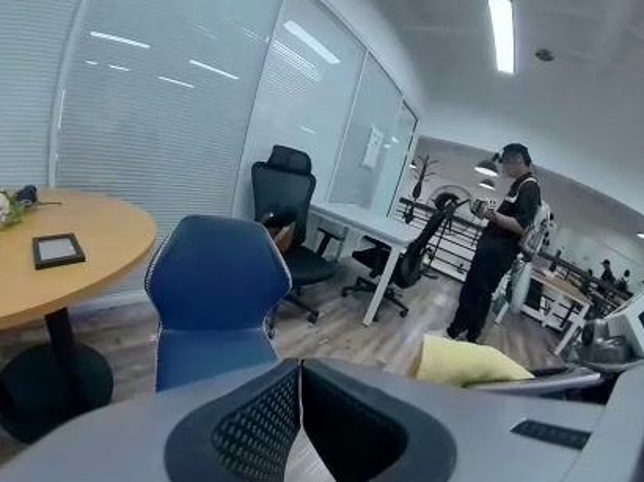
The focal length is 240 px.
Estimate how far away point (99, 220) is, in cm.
61.5
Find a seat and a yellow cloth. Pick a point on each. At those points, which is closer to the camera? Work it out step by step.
Seat: at (219, 275), depth ≈ 71.3 cm
Yellow cloth: at (448, 361), depth ≈ 15.1 cm
Depths: 15.1 < 71.3
Closer: yellow cloth
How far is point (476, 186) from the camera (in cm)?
325.0
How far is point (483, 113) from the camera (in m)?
2.722
